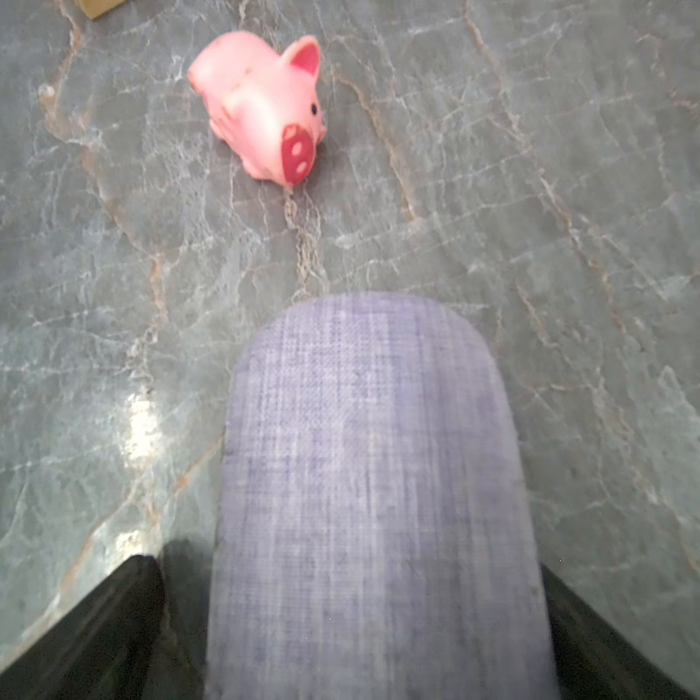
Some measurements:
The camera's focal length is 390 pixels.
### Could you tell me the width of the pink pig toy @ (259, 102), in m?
0.034 m

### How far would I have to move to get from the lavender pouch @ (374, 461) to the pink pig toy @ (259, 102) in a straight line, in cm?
9.2 cm

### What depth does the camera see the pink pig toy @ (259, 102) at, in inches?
4.1 in

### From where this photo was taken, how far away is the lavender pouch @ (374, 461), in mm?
72 mm

